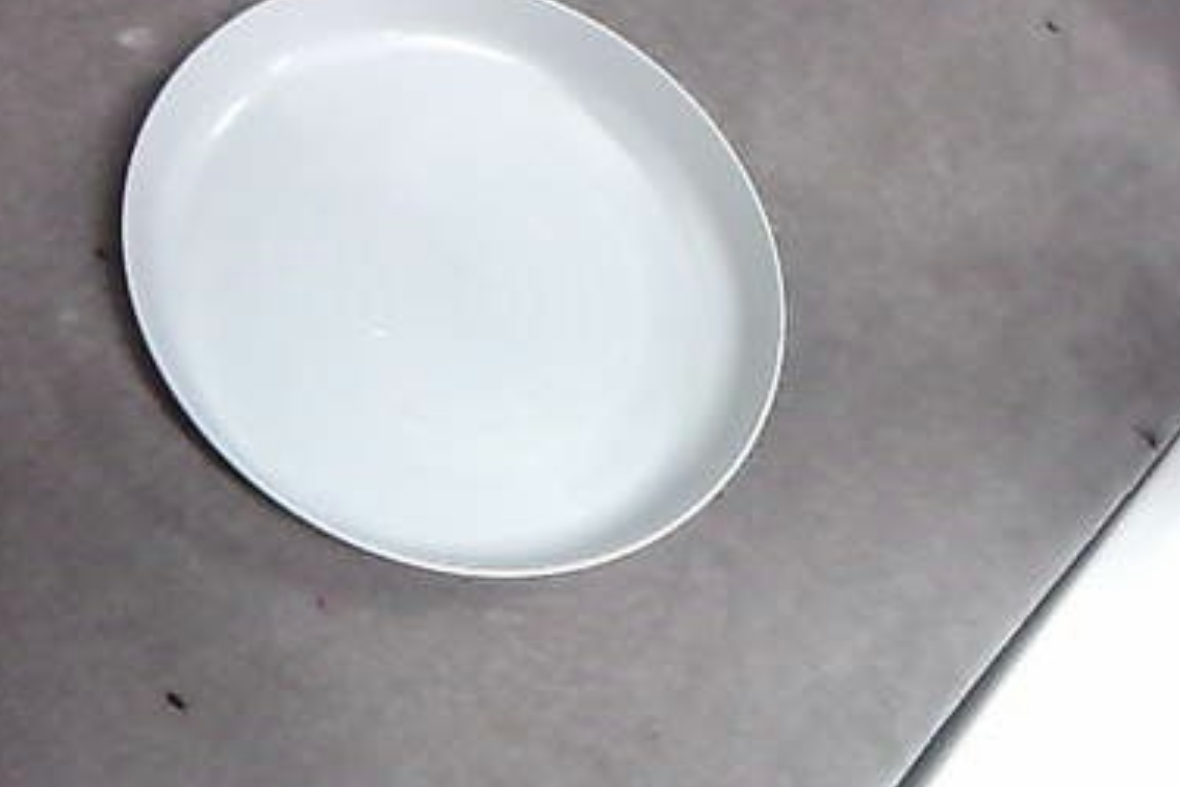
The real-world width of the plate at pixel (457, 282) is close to 18.8 centimeters.
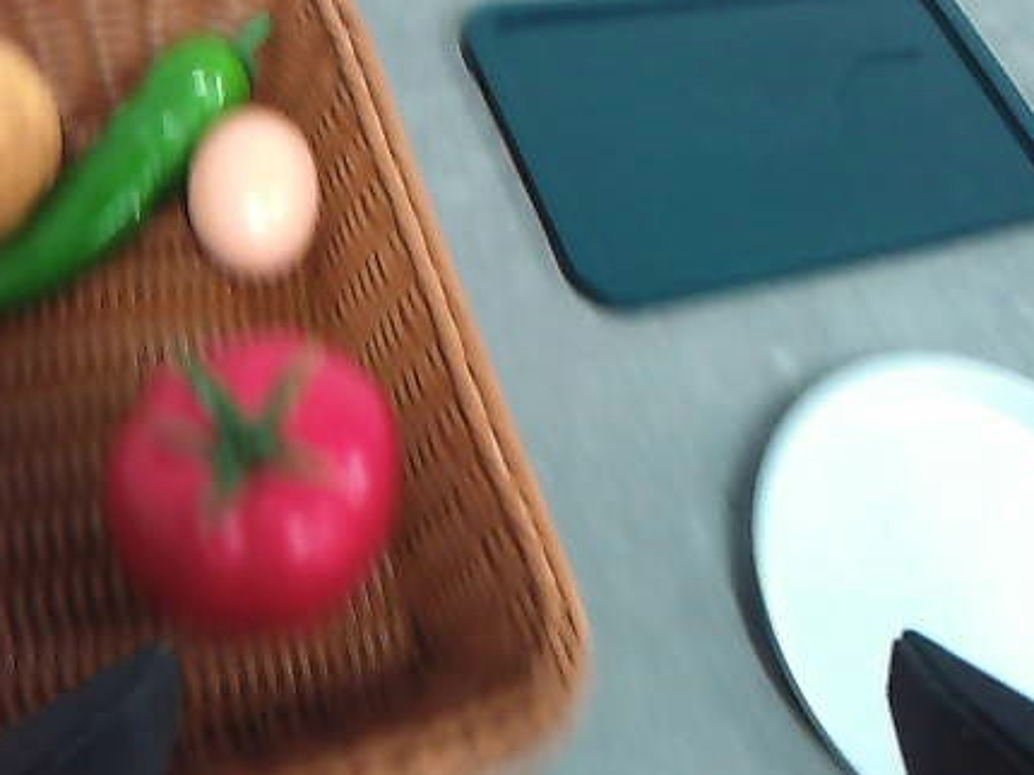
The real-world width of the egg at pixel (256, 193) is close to 4.2 centimeters.
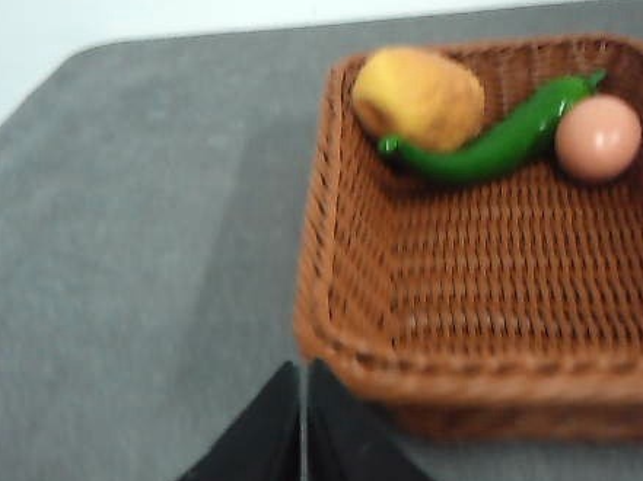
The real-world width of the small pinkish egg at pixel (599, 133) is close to 4.7 centimeters.
